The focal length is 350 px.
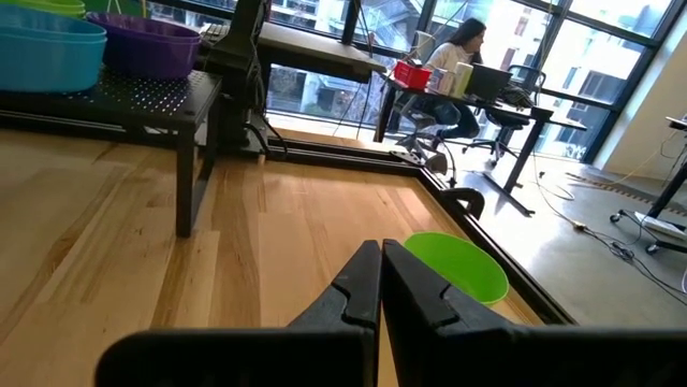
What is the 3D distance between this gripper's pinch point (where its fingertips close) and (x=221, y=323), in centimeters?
24.3

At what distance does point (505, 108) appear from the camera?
2.719m

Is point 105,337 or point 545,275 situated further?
point 545,275

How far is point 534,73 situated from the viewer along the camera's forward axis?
12.026ft

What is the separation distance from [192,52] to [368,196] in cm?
32.9

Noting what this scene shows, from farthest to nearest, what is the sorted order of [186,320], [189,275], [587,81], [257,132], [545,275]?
[587,81], [545,275], [257,132], [189,275], [186,320]

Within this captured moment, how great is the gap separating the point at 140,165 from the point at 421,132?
295.0cm

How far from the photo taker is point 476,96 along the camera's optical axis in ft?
8.251

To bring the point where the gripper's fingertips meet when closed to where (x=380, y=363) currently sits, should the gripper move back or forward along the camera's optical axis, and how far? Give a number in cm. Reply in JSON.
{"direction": "forward", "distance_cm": 19.1}

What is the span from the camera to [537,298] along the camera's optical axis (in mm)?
418

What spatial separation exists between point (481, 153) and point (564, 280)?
1.879 metres

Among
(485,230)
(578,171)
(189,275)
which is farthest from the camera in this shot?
(578,171)

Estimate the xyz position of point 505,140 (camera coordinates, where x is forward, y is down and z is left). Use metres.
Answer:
(3.694, -0.579, -1.650)

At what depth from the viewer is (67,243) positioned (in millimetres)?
334

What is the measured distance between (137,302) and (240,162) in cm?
32.1

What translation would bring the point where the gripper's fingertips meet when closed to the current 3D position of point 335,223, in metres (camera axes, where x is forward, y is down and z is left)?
(0.378, 0.021, 0.031)

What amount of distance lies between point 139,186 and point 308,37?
100.4 centimetres

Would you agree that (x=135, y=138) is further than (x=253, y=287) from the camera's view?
Yes

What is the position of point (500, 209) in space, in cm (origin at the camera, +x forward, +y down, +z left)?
(296.5, 12.4, -128.6)

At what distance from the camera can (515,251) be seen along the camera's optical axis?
238.0 centimetres

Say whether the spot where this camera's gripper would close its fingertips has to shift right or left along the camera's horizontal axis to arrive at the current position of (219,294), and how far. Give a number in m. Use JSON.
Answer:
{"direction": "left", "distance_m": 0.134}

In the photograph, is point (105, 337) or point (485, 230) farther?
point (485, 230)

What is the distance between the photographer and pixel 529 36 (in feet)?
11.857

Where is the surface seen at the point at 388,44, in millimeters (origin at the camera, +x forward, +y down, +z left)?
(3402, -1472, -369)

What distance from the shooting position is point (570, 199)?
361.7cm

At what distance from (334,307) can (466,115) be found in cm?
315.7

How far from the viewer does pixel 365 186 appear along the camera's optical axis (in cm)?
61.9
